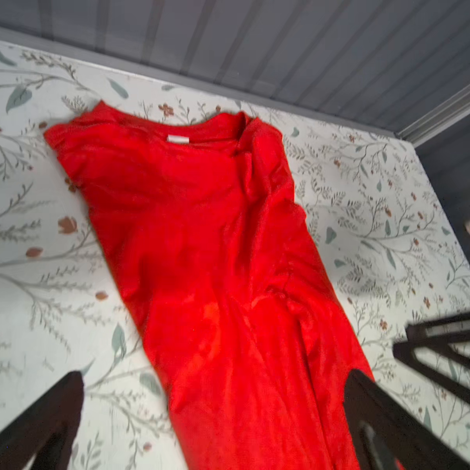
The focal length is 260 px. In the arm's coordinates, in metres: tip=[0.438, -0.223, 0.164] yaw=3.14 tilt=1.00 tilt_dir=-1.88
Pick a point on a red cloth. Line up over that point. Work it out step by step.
Red cloth: pixel (252, 348)
Spot straight below the gripper: (133, 382)
Offset right in the image ≈ 0.105 m
Offset up in the image ≈ 0.025 m
Image right, in the arm's axes = (cos(yaw), sin(yaw)) = (cos(3.14), sin(3.14)) = (-1.000, 0.002)
Image up, in the arm's axes = (-sin(yaw), cos(yaw)) = (-0.002, -1.000)
Move = offset right · image right + offset up · image up = 0.105 · (-1.000, 0.002) + 0.025 · (-0.002, -1.000) = (-0.105, -0.025) m
Target = tip + move = (0.438, -0.223) + (-0.105, -0.025) = (0.333, -0.248) m
Length of the move = √((-0.105)² + (-0.025)²) = 0.108 m
Lined up before the move (within 0.02 m)? 0.108 ≥ 0.02, so no
